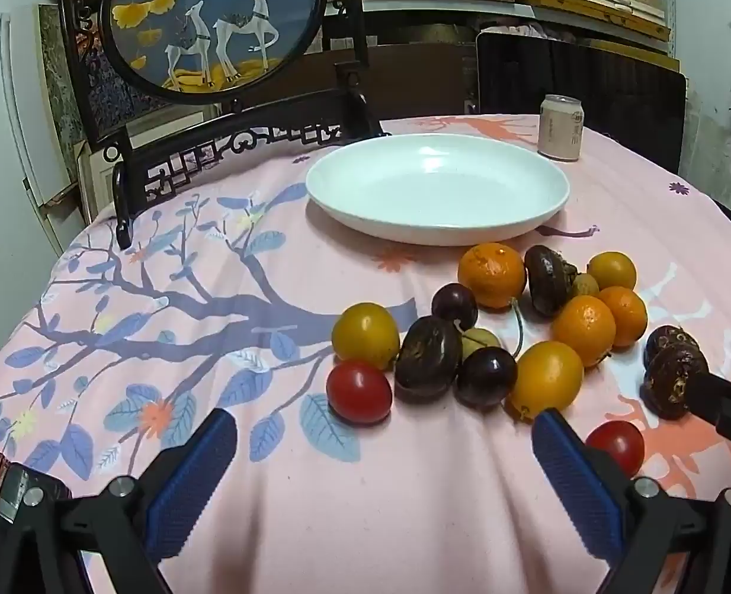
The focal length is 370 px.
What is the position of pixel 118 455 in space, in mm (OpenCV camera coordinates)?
(-145, 90, 161)

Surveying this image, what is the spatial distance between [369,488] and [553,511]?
0.083 metres

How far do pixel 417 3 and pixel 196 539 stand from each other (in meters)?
1.348

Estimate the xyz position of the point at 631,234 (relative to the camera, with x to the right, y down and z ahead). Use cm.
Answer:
(25.3, -6.2, 27.8)

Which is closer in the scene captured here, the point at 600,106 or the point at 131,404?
the point at 131,404

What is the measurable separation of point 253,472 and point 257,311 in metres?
0.114

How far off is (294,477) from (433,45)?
4.107 feet

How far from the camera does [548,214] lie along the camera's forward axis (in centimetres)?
24.7

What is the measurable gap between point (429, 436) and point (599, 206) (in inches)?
12.52

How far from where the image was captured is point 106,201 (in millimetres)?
1119

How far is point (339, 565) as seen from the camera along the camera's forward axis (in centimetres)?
11.8

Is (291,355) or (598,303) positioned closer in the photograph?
(598,303)

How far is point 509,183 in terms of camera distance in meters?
0.362

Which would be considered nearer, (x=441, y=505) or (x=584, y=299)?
(x=441, y=505)

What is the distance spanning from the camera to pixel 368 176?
0.390 meters

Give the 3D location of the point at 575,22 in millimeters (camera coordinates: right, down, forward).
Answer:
(761, -1034, 893)

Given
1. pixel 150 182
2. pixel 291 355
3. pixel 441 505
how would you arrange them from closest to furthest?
pixel 441 505, pixel 291 355, pixel 150 182

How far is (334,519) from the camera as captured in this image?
0.135 metres

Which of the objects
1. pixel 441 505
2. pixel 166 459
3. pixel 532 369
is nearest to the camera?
pixel 166 459

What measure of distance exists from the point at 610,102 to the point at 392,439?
142.2 cm

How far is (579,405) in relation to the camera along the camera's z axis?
163 mm

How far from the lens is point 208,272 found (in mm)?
288

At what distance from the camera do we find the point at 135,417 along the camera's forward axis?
0.597ft
